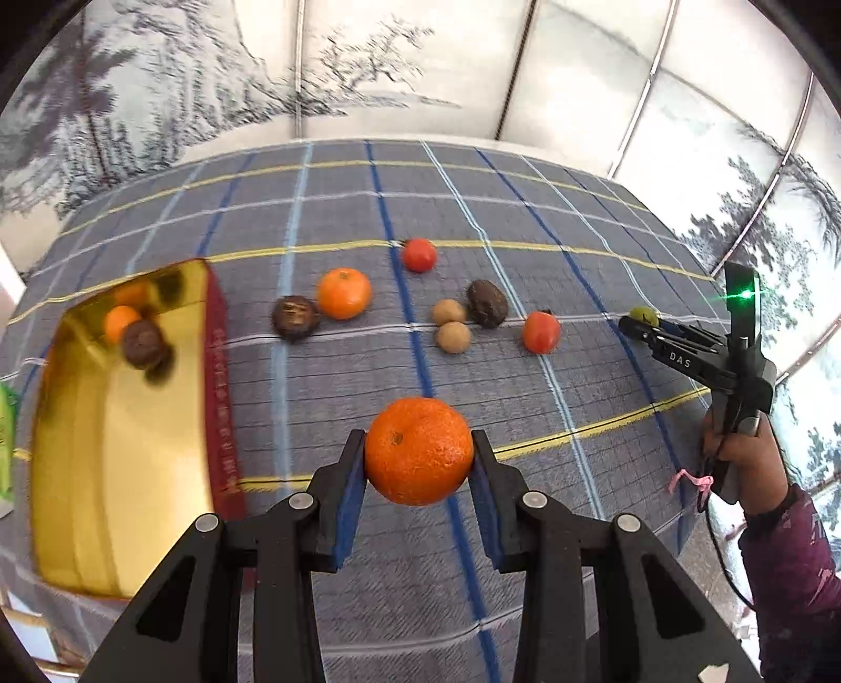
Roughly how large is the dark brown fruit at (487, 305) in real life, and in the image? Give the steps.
Real size ≈ 3.9 cm
Opposite edges: (487, 280), (487, 328)
Size in pixels = 328 - 280 = 48 px
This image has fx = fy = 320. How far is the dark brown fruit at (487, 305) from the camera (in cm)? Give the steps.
Depth = focal length * real size / size in pixels = 320 * 3.9 / 48 = 26.0 cm
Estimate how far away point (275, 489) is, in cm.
17.1
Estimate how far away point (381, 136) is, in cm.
51.0
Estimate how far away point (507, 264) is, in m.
0.320
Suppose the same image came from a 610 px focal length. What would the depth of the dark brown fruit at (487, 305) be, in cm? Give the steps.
Depth = focal length * real size / size in pixels = 610 * 3.9 / 48 = 49.6 cm
